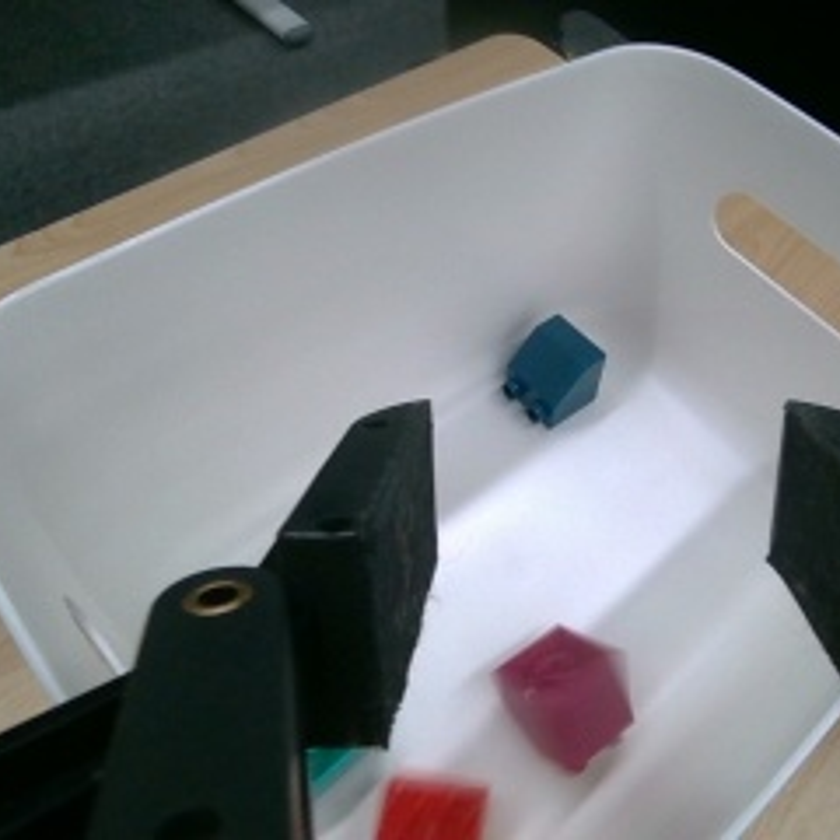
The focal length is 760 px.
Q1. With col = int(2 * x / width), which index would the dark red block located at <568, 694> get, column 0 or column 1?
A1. column 1

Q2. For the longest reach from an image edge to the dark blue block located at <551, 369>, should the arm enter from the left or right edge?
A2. left

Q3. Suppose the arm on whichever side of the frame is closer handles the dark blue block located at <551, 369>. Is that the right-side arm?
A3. yes

